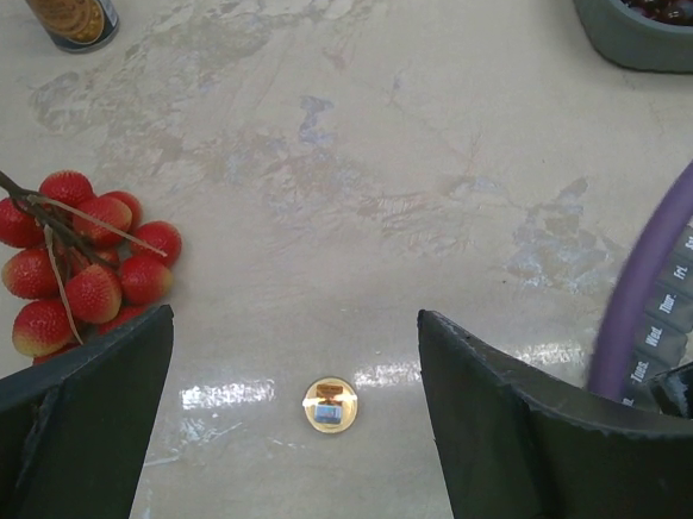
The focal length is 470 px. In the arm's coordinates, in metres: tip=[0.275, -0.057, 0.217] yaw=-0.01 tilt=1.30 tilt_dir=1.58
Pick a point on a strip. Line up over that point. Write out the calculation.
Strip: at (663, 312)
Where the gripper would land: (323, 401)
Offset right in the picture ≈ 0.241 m
Offset up in the picture ≈ 0.055 m
Picture right, in the arm's axes = (cos(yaw), sin(yaw)) = (cos(-0.01), sin(-0.01)) = (1.000, -0.010)
Picture up, in the arm's axes = (-sin(yaw), cos(yaw)) = (0.010, 1.000)
Move = offset right × picture right + offset up × picture up = 0.241 × (1.000, -0.010) + 0.055 × (0.010, 1.000) = (0.242, 0.053) m
Goal = tip + move = (0.275, -0.057) + (0.242, 0.053) = (0.517, -0.004) m
Distance to move = √(0.242² + 0.053²) = 0.248 m
Already lined up (within 0.02 m)? 0.248 ≥ 0.02, so no
